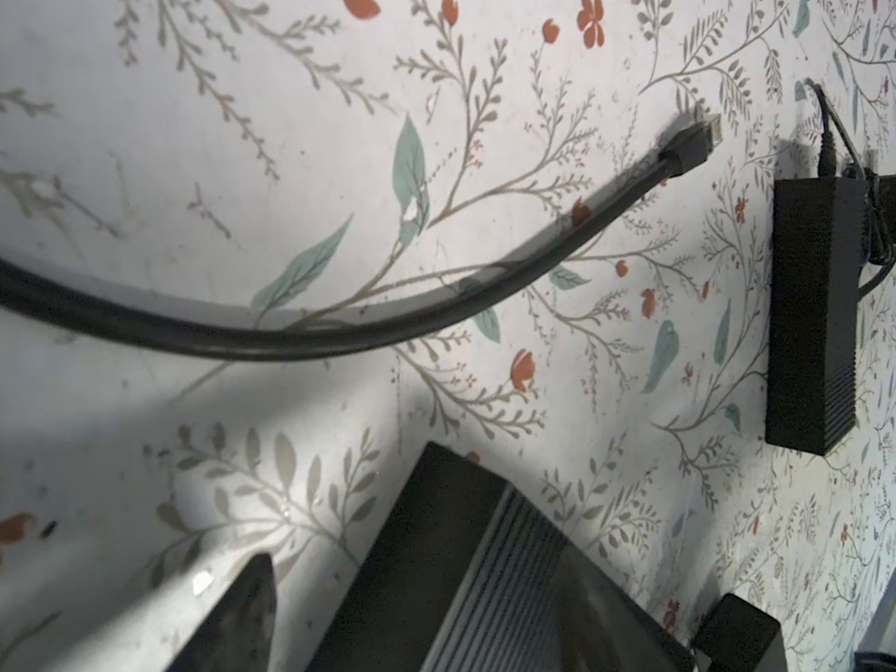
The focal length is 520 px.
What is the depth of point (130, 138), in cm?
9.0
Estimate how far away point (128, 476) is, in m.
0.093
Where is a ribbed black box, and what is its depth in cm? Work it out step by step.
Position in the image: (822, 204)
Endpoints: (809, 451), (820, 178)
Span in pixels = √((820 - 809)² + (451 - 178)²) = 273 px
Real span ≈ 13.8 cm
Depth = focal length × real span / span in pixels = 520 × 13.8 / 273 = 26.3 cm
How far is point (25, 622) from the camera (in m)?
0.084
